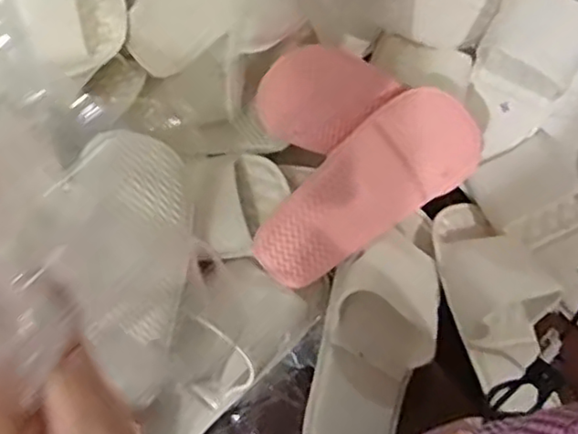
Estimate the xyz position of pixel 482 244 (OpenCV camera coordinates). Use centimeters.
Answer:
(18.5, 2.6, 64.8)

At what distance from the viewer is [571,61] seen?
0.622 metres

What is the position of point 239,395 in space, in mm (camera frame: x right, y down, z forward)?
(-47, 162, 586)

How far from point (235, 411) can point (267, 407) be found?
0.103 ft

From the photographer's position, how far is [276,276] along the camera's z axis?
1.970ft

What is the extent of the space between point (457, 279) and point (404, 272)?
0.185 ft

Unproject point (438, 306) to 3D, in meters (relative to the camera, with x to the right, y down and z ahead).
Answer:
(0.139, 0.084, 0.630)

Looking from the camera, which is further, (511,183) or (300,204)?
(511,183)

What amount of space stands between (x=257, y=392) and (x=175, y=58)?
0.321 metres

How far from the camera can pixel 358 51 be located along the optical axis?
671 mm

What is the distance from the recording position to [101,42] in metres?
0.606

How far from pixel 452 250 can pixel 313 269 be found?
0.140 metres

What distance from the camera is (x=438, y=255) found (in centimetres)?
64.4

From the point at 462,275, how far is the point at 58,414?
1.680 feet

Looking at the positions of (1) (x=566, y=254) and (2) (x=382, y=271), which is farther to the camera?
(1) (x=566, y=254)

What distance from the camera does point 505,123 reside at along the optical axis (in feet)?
2.244

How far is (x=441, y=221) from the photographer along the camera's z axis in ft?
2.211

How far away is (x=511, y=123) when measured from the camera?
684 mm

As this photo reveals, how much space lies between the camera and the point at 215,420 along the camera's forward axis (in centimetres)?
58.6

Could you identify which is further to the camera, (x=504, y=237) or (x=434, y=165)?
(x=504, y=237)

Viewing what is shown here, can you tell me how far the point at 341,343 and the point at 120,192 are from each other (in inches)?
9.74
